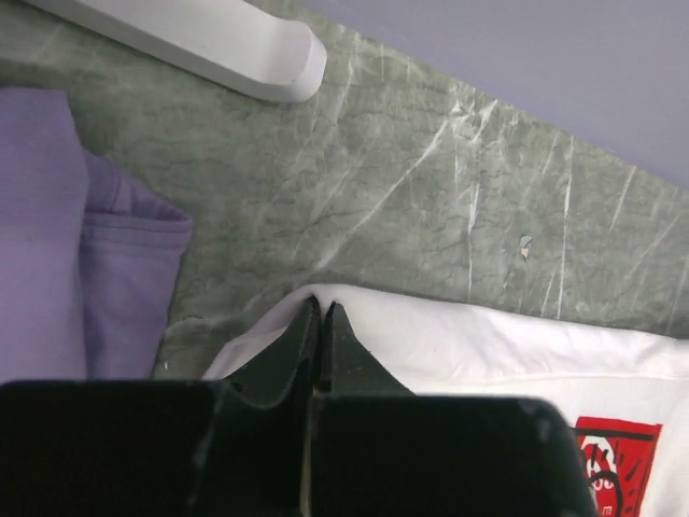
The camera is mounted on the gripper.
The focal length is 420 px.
point <27, 197> z distance from camera - 5 in
d(point <104, 180>, point <429, 318>) - 7 in
measured depth of point <104, 180> - 6 in
dist point <439, 122> to point <27, 197> - 8 in
